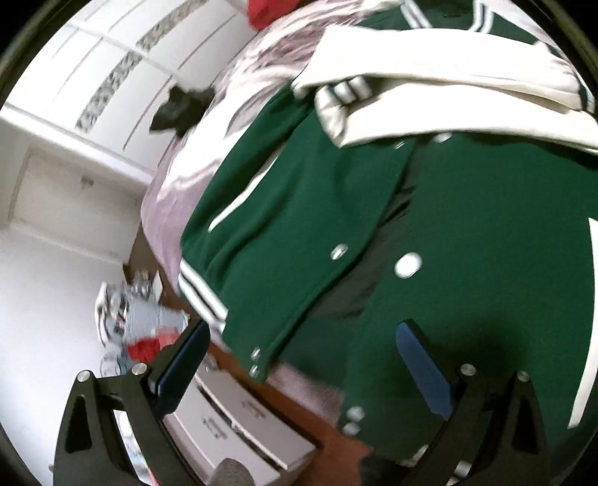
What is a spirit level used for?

It is used to check whether a surface is perfectly horizontal or vertical.

Estimate the true distance between the spot at pixel (264, 209) and the spot at pixel (198, 271). I need it in inches. Digits only.

4.5

I'm wondering how far the spot at pixel (166, 241) is from the green varsity jacket located at (468, 223). I need it in inches. Digits only.

19.6

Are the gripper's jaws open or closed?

The gripper's jaws are open.

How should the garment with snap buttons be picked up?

Gently pinch the fabric and lift slowly.

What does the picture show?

A green jacket with cream sleeves lies on a bed in a room, with a gripper's open jaws in front of it.

I'd like to know the distance between the spot at pixel (155, 399) and the spot at pixel (343, 120). I need it in inches. Digits only.

11.3

